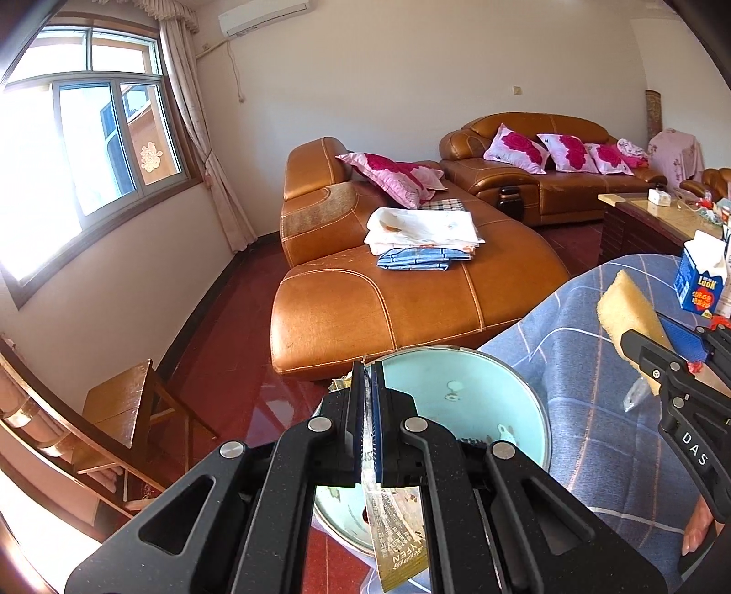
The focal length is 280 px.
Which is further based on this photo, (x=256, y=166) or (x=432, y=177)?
(x=256, y=166)

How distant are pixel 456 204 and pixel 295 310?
0.953m

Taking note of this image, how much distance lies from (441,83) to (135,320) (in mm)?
2843

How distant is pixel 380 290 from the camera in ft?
2.694

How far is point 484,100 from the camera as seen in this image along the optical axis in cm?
193.4

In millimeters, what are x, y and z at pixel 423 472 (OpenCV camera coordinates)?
(16, 47, 66)

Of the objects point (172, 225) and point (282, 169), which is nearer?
point (172, 225)

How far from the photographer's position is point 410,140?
2.172m

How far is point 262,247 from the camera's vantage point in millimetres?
2565

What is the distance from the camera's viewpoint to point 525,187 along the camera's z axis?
58.46 inches

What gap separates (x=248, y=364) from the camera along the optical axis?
1.305m

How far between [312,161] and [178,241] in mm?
1087

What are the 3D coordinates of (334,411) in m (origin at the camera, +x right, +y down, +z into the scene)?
(-0.011, 0.037, 0.090)

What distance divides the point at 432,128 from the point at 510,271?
196.3cm

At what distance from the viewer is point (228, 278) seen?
2134 millimetres

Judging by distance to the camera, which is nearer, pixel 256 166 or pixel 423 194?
pixel 423 194

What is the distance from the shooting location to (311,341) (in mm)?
779

